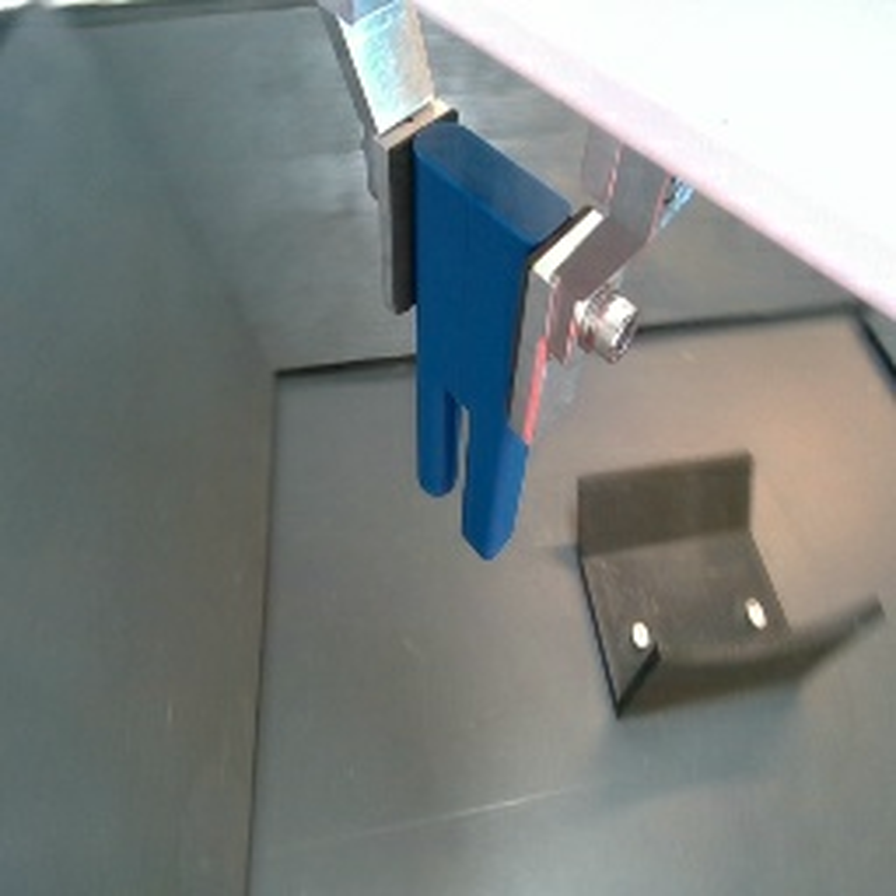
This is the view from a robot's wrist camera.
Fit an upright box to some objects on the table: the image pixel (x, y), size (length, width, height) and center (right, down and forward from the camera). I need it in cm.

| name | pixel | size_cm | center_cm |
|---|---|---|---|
| black metal bracket | [684, 603] | [12.0, 10.7, 6.9] | [15.0, 5.4, 32.9] |

